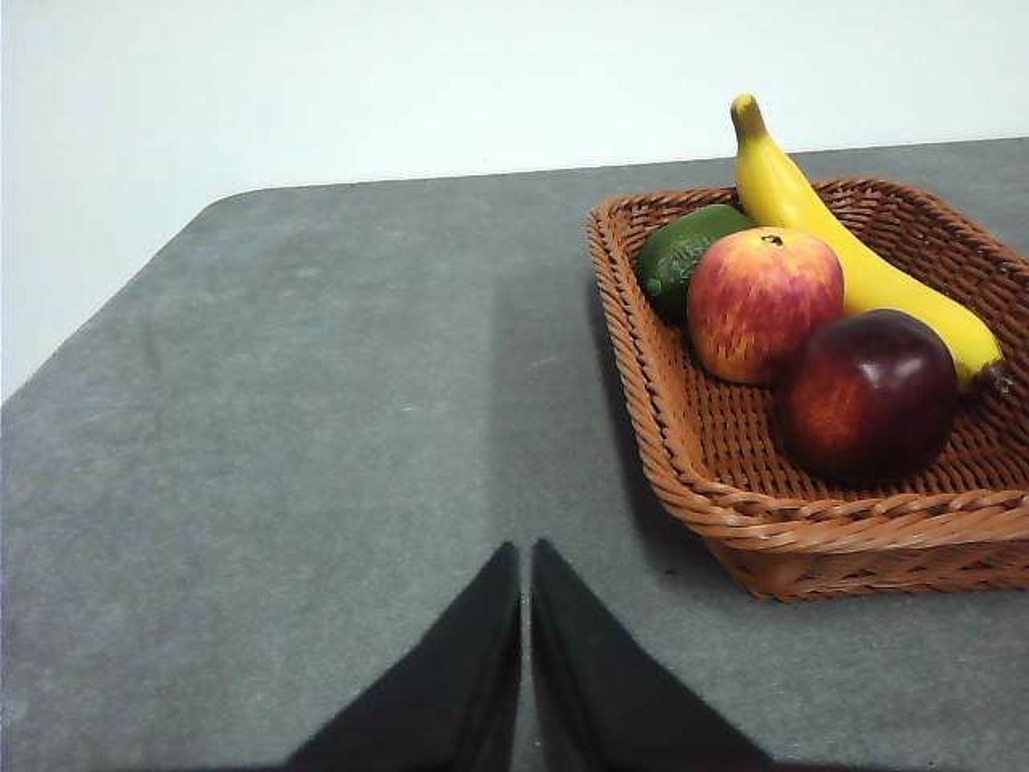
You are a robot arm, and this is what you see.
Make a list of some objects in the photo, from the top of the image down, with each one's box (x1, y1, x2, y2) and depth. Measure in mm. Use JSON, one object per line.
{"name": "yellow banana", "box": [730, 93, 1005, 391], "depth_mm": 396}
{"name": "brown wicker basket", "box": [587, 177, 1029, 600], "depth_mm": 312}
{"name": "green avocado", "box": [635, 204, 756, 325], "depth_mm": 386}
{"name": "red and yellow apple", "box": [687, 227, 844, 384], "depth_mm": 318}
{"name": "dark red apple", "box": [775, 309, 958, 486], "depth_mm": 257}

